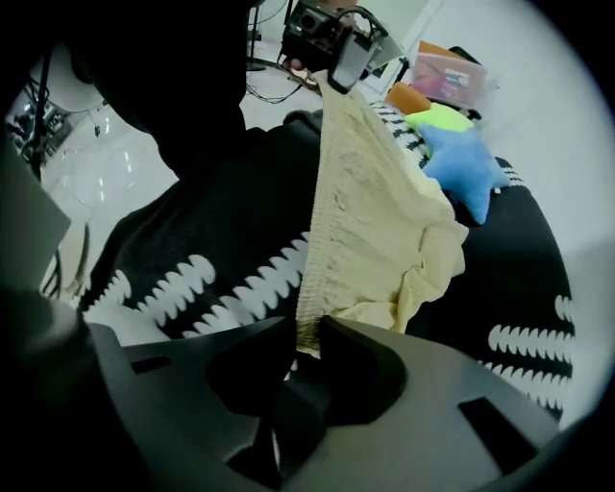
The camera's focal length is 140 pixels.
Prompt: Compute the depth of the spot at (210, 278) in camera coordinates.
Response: 14.8cm

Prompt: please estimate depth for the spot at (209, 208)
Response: 17.3cm

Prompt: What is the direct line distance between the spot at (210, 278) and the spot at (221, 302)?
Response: 3.1cm

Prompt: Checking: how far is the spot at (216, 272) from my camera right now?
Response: 15.2cm

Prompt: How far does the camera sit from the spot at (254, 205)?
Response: 18.9cm

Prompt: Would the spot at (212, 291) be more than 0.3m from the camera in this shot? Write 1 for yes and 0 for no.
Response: 0

